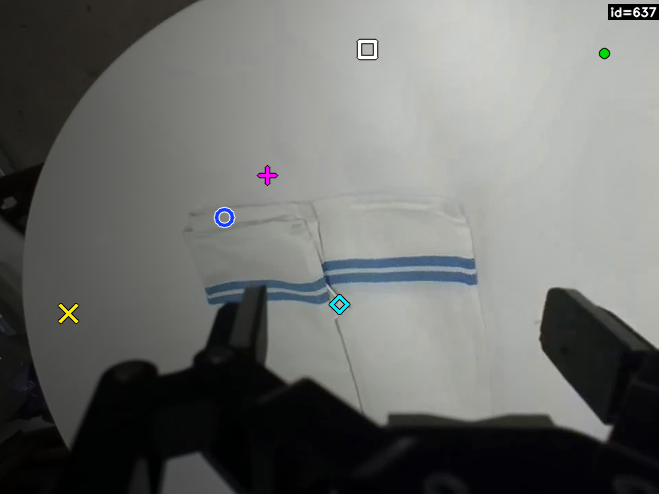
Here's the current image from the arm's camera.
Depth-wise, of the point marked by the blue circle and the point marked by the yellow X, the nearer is the point marked by the blue circle.
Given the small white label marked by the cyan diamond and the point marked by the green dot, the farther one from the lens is the small white label marked by the cyan diamond.
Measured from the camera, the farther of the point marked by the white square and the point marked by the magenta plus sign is the point marked by the magenta plus sign.
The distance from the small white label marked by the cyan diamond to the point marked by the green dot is 296 millimeters.
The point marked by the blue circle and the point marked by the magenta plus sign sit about 66 millimeters from each other.
